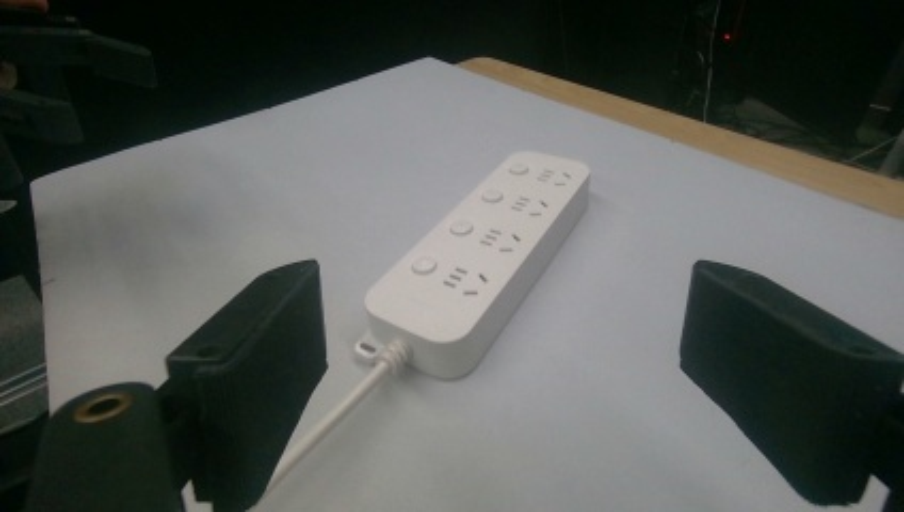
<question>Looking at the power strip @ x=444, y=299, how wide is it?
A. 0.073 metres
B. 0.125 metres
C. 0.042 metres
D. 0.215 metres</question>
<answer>A</answer>
